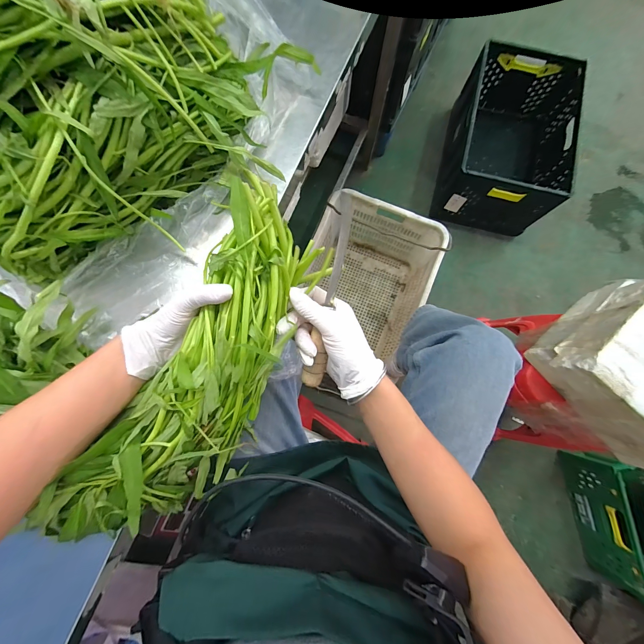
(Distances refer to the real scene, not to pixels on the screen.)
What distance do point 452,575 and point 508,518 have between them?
1.106m

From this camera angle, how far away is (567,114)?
1.141 metres

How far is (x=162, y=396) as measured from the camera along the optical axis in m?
0.266

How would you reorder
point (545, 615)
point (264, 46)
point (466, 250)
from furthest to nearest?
point (466, 250)
point (264, 46)
point (545, 615)

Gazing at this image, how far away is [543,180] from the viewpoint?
116.7cm

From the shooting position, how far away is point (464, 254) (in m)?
1.235

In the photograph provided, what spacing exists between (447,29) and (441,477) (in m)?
2.185

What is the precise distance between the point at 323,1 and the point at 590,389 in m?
0.827

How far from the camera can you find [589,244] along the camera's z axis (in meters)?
1.271

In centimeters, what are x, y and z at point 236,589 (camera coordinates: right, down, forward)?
(-6.8, 21.3, 22.6)

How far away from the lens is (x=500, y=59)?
1166 millimetres

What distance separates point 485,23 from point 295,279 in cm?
223.4

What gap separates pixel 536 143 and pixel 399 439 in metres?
1.633

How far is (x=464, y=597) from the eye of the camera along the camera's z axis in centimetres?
24.8

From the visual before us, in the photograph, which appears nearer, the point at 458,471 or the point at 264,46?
the point at 458,471

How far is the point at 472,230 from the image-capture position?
125.8 centimetres

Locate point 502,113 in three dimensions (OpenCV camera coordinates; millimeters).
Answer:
(871, -1005, 1369)

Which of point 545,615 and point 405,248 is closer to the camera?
point 545,615

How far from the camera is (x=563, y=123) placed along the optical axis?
1.147m

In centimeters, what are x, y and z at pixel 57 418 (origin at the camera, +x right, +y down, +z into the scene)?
(-22.4, 8.1, 24.1)

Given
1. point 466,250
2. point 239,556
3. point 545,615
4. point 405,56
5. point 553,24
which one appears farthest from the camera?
point 553,24

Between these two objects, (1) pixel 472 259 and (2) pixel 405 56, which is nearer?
(2) pixel 405 56

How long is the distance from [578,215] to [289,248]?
1600 millimetres
